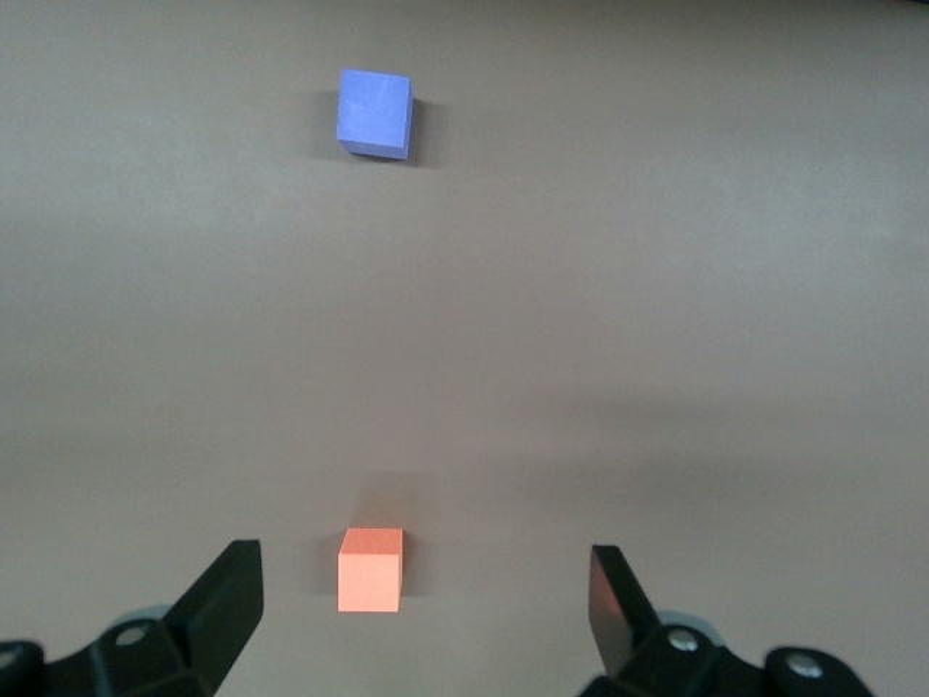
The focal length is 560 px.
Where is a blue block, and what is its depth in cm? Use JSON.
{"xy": [375, 100], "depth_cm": 48.9}
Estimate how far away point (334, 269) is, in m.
0.567
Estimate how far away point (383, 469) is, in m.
0.602
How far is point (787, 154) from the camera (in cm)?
57.6
